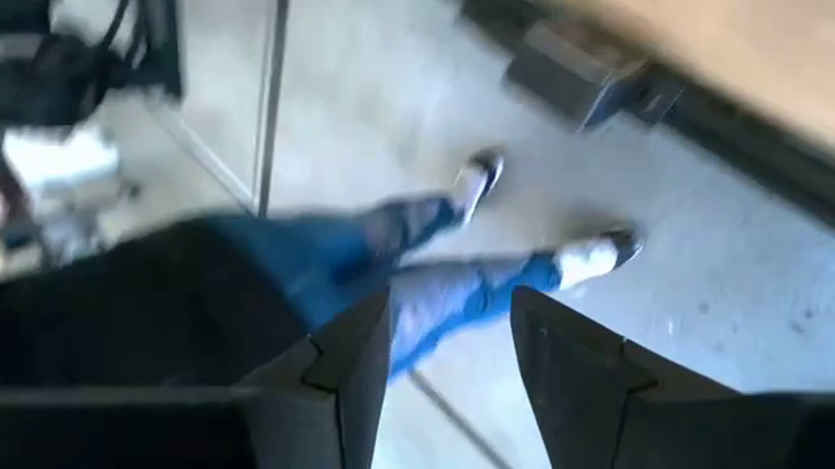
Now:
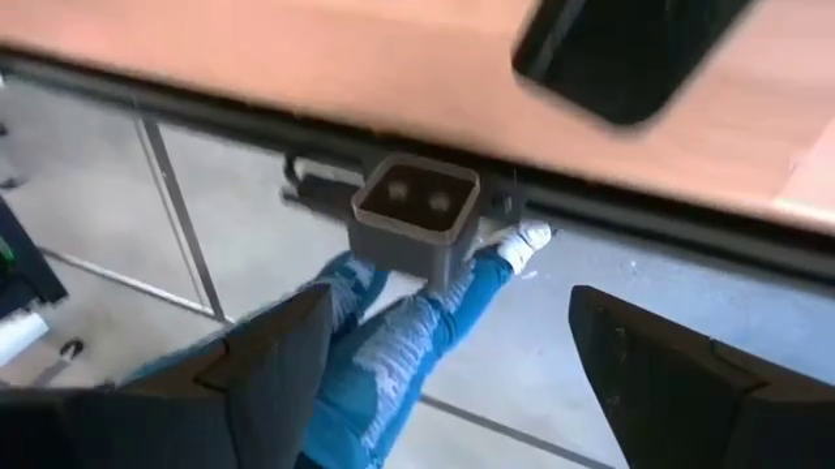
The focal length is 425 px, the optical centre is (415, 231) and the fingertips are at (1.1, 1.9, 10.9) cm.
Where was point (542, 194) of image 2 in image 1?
[689, 104]
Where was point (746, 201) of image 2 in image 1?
out of view
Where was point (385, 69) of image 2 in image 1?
out of view
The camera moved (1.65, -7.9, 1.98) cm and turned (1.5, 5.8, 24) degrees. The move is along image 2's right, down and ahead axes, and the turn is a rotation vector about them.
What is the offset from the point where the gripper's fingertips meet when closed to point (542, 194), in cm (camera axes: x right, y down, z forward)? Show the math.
In image 1: (689, 104)
Lens distortion: small
Without the rotation = (689, 104) rotated by (-1.5, -5.8, -24) degrees = (564, 36)
Parallax in y = 36 - 194 = -158 px
Pixels from centre = 36 - 231 = -195 px
Depth = (focal length × move down - pixels from centre × move ahead) / parallax = (425 × (-7.9) - (-195) × 1.98) / (-158) = (-3357.5 - (-386.1)) / (-158) = -2971.4 / (-158) = 18.8 cm
Right of the camera = (x - centre x) × depth / focal length = (542 - 415) × 18.8 / 425 = 5.6 cm
Down from the camera = (y - centre y) × depth / focal length = (194 - 231) × 18.8 / 425 = -1.6 cm
From the fingertips = (right, down, depth) - fingertips = (5.6, -1.6, 18.8) - (1.1, 1.9, 10.9) = (4.5, -3.5, 7.9) cm
Would the fingertips close on that exact spot? no
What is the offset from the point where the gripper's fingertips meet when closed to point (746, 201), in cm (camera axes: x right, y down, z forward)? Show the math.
In image 1: out of view, so can't triangulate
Depth by eye ≈ 16.0 cm
Right of the camera ≈ 12.6 cm
Down from the camera ≈ -1.2 cm
From the fingertips = (right, down, depth) - fingertips = (12.6, -1.2, 16.0) - (1.1, 1.9, 10.9) = (11.5, -3.1, 5.1) cm
Would the fingertips close on that exact spot? no
